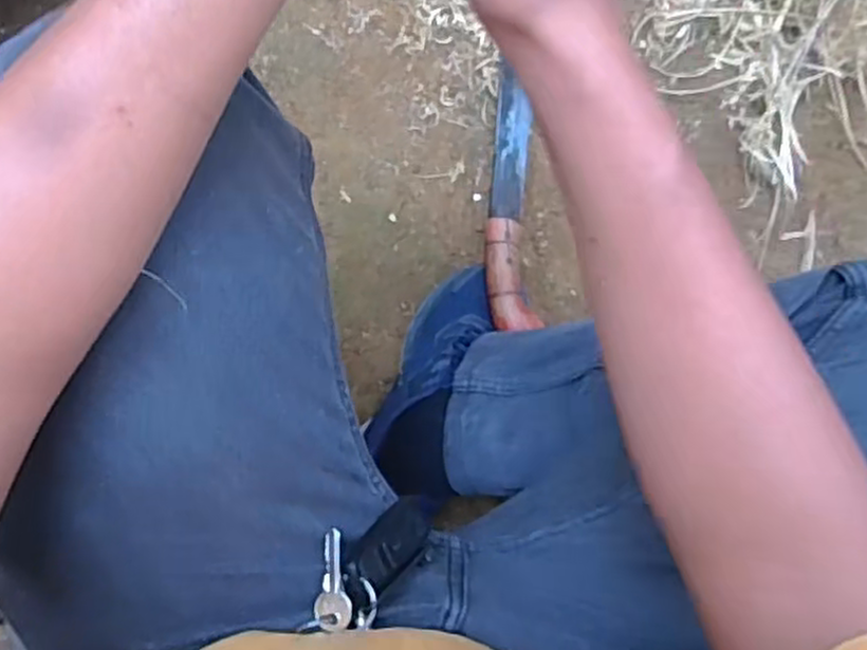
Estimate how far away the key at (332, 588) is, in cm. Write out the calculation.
Opposite edges: (332, 528), (332, 632)
Actual size ~ 5.5 cm
Size in pixels = 632 - 528 = 104 px
Focal length ~ 790 px
Distance from the camera = focal length * actual size / size in pixels = 790 * 5.5 / 104 = 41.8 cm
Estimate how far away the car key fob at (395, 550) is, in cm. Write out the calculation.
Opposite edges: (428, 501), (349, 592)
Actual size ~ 6.8 cm
Size in pixels = sqrt((428 - 349)**2 + (592 - 501)**2) = 121 px
Distance from the camera = focal length * actual size / size in pixels = 790 * 6.8 / 121 = 44.4 cm
